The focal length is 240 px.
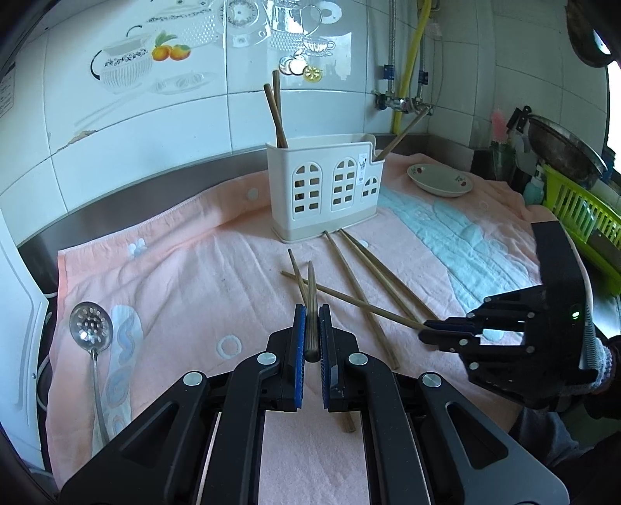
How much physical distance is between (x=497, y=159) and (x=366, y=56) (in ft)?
1.629

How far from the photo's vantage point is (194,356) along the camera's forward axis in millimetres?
203

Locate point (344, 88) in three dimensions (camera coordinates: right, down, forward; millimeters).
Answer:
(71, -362, 441)

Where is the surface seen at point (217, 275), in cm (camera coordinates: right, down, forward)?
(-12.5, 3.2, 29.7)

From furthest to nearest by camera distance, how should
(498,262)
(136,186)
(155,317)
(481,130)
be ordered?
(481,130) → (498,262) → (136,186) → (155,317)

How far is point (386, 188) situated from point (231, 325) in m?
0.472

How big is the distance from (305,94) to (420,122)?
45.2cm

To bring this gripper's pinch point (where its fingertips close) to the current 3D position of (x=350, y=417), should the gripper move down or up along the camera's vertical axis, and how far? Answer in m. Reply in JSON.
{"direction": "down", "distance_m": 0.104}

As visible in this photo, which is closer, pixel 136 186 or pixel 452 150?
pixel 136 186

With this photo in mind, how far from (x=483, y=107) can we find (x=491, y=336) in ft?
2.405

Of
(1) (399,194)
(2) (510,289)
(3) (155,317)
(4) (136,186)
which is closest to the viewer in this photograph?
(3) (155,317)

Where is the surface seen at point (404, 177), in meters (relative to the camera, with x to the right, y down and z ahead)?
(0.240, -0.192, 0.574)

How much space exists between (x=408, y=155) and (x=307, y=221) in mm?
477

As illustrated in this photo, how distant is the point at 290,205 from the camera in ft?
1.071

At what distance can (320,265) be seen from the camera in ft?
1.047

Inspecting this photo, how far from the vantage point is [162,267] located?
29.7 cm

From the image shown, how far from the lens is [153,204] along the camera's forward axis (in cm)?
32.5

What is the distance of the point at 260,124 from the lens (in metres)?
0.390

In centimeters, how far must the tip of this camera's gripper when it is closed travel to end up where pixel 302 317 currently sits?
2.1

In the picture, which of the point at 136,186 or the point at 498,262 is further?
the point at 498,262

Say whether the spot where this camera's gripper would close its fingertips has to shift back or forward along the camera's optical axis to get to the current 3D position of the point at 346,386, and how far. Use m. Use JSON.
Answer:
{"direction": "back", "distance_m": 0.060}

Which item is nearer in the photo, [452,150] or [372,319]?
[372,319]

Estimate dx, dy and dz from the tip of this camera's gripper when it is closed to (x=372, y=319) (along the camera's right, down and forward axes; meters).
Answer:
(0.064, 0.039, 0.115)

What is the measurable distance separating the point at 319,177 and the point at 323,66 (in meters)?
0.287

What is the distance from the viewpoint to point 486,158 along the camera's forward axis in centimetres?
58.6

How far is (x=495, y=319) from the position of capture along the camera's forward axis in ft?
0.540

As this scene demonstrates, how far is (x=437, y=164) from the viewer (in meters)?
0.621
